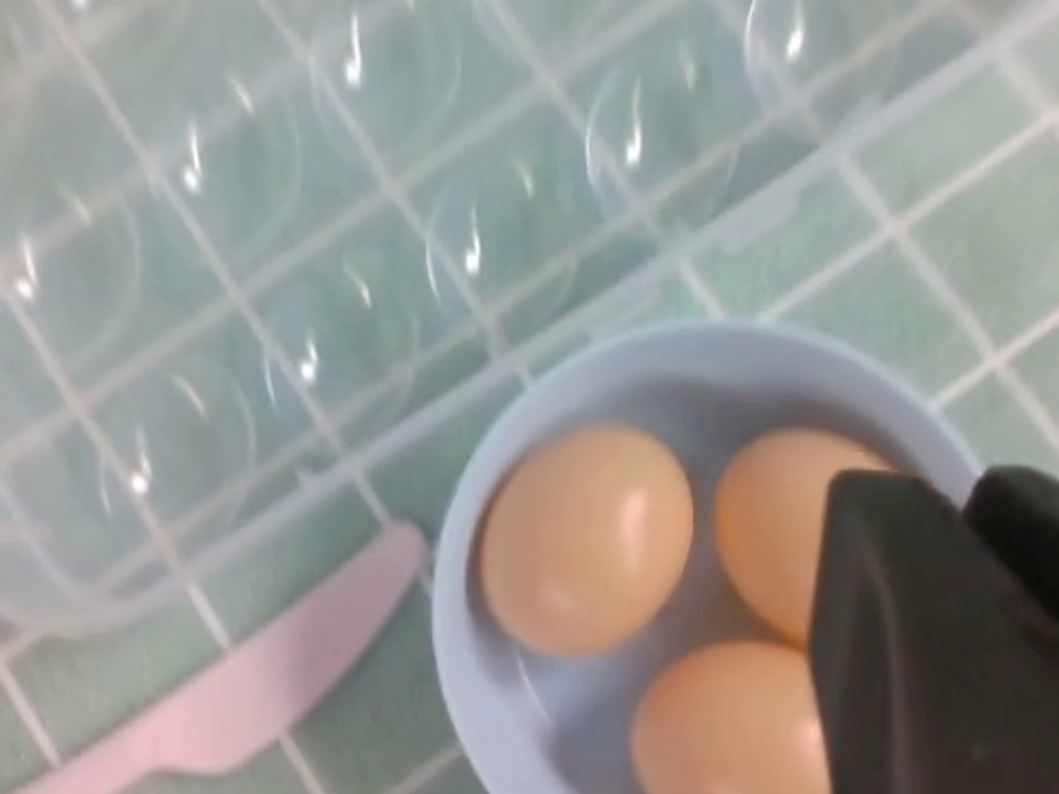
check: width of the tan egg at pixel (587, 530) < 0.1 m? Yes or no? Yes.
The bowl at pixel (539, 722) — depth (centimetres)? Around 30.7 cm.
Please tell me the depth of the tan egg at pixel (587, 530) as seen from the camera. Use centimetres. Around 28.2 cm.
